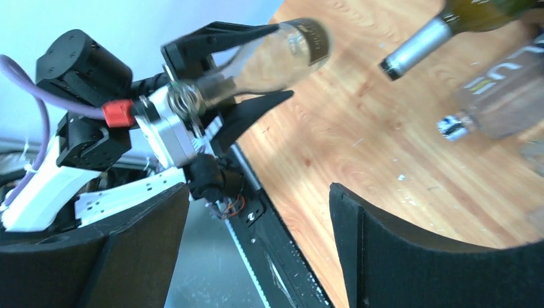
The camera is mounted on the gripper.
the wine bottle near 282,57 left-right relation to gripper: Right.
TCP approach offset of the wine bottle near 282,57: 190 millimeters.
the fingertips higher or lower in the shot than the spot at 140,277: Higher.
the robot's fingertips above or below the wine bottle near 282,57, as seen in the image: Below.
